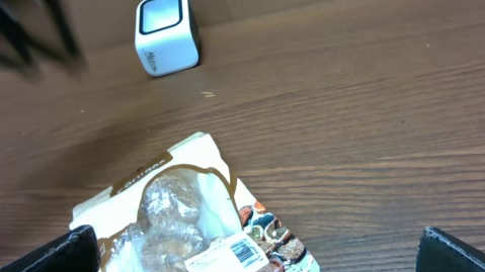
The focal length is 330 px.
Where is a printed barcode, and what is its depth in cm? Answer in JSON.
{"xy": [246, 255], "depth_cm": 22.1}
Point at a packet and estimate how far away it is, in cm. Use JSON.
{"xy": [199, 251], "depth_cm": 23.7}
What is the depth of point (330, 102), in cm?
36.6
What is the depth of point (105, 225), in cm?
28.2
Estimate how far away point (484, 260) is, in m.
0.071
